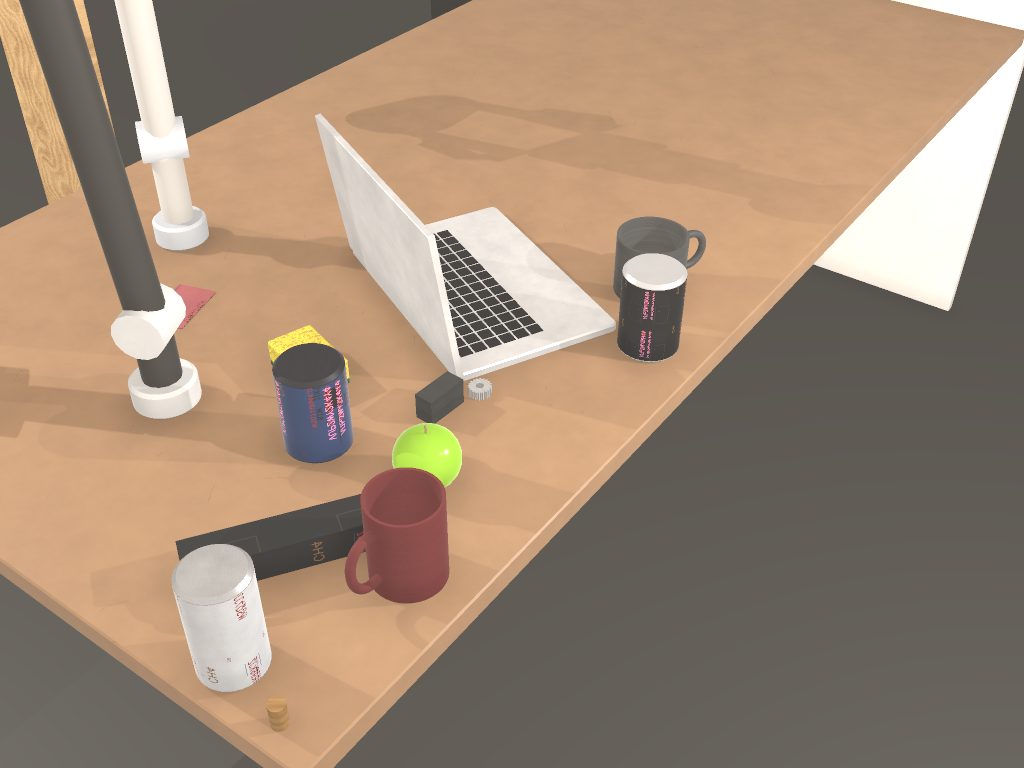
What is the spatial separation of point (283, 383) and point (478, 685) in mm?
791

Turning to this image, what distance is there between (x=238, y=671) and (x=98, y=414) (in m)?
0.434

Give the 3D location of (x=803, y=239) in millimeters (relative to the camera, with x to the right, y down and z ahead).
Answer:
(400, -198, 1561)

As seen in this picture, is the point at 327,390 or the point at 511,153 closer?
the point at 327,390

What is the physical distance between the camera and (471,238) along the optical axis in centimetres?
153.6

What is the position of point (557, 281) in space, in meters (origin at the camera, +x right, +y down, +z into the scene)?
(0.058, -0.131, 1.456)

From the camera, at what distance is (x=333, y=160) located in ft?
4.599

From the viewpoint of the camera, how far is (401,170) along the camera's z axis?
1.708 m

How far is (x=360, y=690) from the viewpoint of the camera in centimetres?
98.3

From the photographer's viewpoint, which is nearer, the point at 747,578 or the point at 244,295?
the point at 244,295

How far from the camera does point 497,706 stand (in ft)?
5.664

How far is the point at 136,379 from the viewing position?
1.260 m

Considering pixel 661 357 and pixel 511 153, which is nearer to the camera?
pixel 661 357

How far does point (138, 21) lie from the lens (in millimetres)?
1317

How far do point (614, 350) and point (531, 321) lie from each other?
0.354 ft

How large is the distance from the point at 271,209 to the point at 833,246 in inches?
58.53

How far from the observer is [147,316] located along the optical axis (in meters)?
1.183
